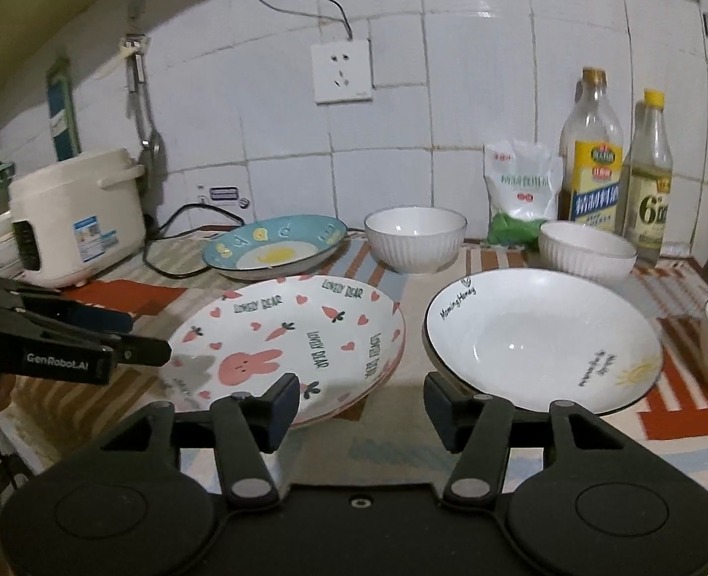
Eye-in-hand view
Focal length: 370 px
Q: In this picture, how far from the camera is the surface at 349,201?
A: 56.5cm.
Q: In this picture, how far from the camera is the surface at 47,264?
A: 44.1cm.
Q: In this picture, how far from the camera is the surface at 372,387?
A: 22.7cm.
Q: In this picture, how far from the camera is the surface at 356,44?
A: 43.9cm.
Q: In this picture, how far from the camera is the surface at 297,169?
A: 56.1cm.
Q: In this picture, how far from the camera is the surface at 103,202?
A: 50.0cm.
